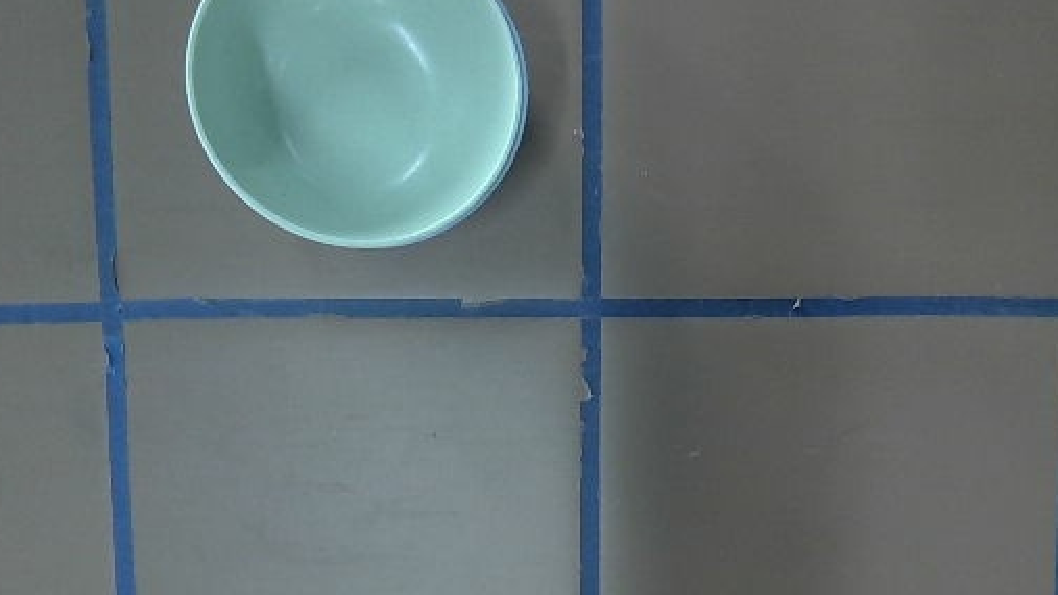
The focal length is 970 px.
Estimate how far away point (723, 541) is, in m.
0.493
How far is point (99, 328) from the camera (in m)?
0.491
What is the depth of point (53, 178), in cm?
48.5
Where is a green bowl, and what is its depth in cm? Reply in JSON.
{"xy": [351, 82], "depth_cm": 46.2}
